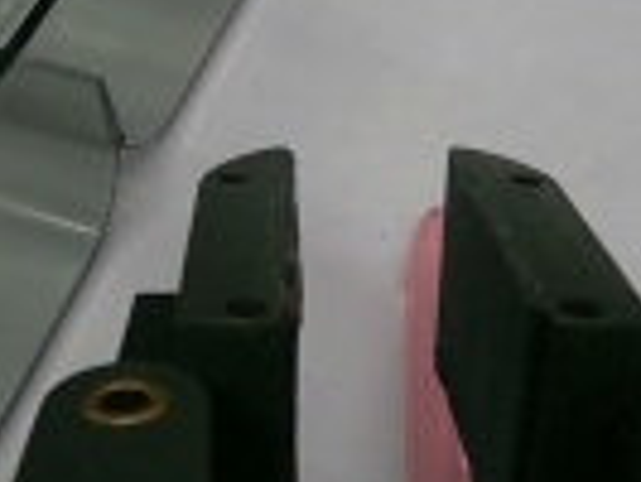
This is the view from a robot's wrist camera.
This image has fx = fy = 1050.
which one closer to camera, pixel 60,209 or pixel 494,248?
pixel 494,248
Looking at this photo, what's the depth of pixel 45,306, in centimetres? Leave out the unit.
14.5
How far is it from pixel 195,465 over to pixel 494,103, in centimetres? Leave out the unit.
10.9
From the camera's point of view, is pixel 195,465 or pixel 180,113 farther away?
pixel 180,113
